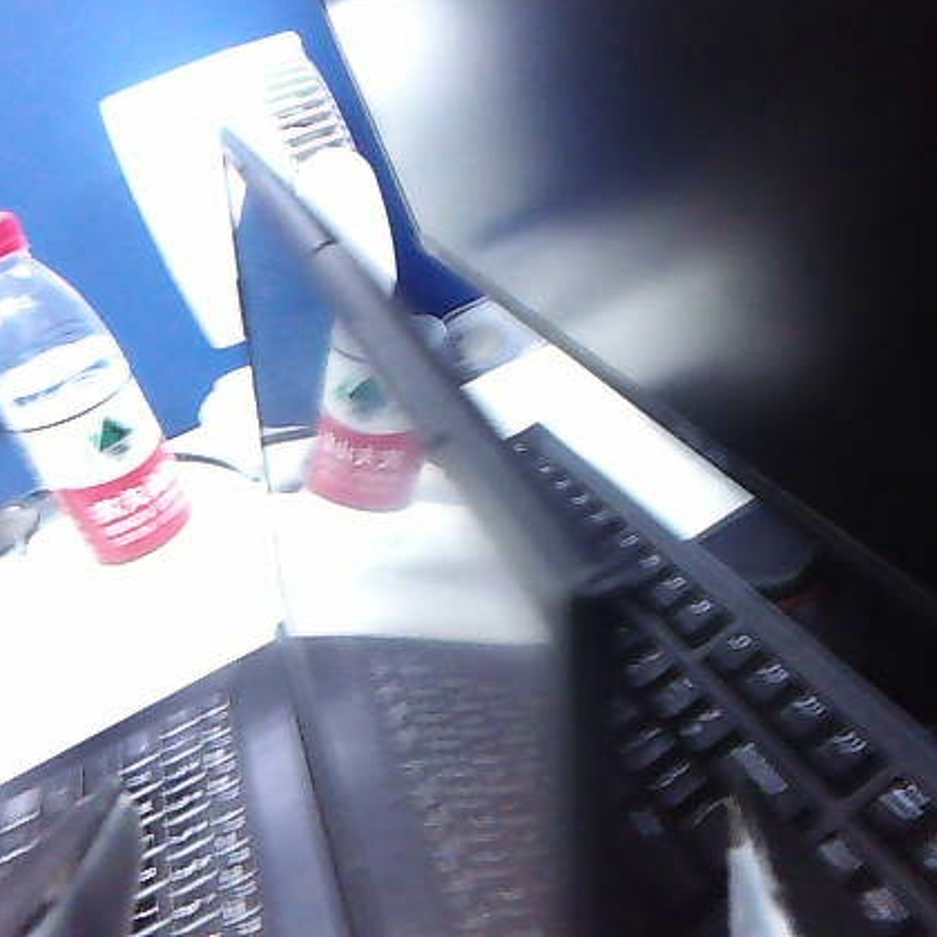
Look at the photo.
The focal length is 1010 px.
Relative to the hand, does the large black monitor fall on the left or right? The side of the gripper that the large black monitor is on is the right.
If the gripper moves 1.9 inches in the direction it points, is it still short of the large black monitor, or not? yes
